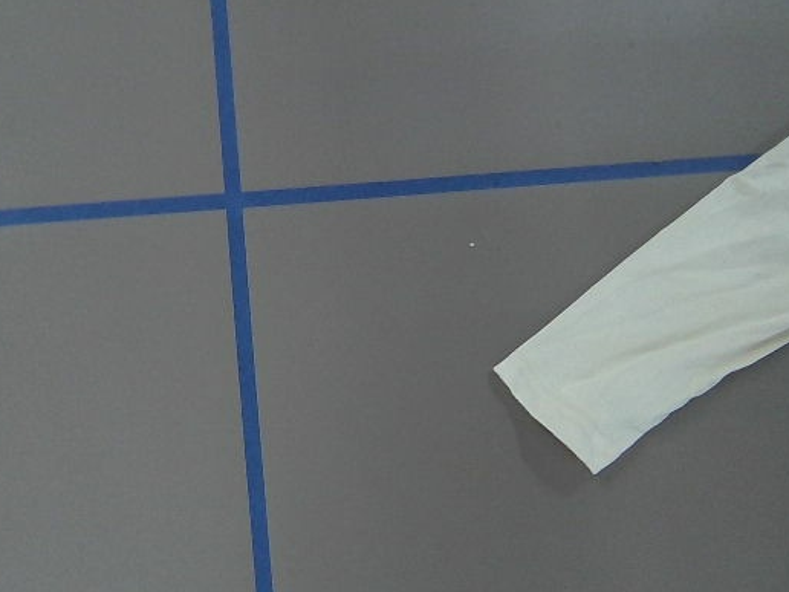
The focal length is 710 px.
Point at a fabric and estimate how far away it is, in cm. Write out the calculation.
Position in the image: (733, 279)
Edge pixels: (660, 232), (754, 362)
Size in pixels = √((754 − 660)² + (362 − 232)²) = 160 px
True size ≈ 9.9 cm
Depth = focal length × true size / size in pixels = 710 × 9.9 / 160 = 43.9 cm
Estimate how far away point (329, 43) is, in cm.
44.3
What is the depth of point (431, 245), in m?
0.439
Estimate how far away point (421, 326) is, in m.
0.436
